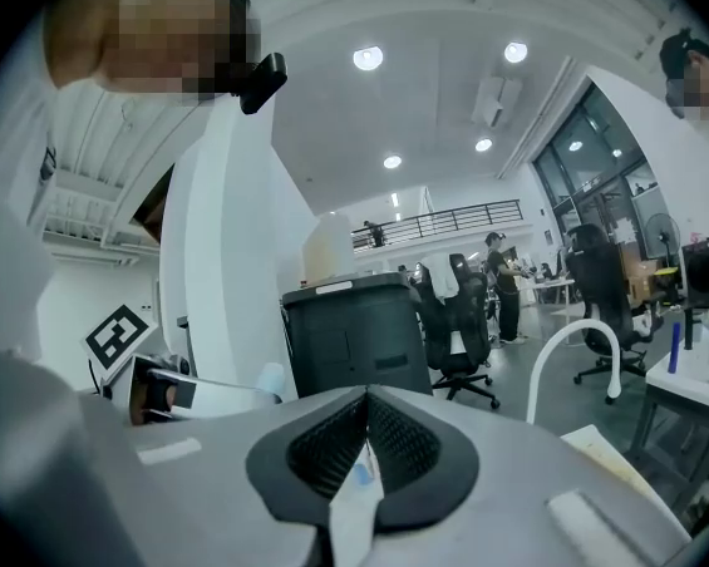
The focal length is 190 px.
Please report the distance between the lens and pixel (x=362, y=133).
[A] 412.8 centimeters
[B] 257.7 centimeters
A
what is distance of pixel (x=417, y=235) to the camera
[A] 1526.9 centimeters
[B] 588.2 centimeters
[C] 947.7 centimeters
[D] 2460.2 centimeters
B
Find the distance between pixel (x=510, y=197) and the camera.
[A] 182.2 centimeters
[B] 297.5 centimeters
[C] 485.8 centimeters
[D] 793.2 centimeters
C
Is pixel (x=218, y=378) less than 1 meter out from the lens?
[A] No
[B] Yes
B
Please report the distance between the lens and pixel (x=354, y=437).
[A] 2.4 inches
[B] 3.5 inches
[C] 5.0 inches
B
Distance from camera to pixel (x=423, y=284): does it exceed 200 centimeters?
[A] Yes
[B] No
B
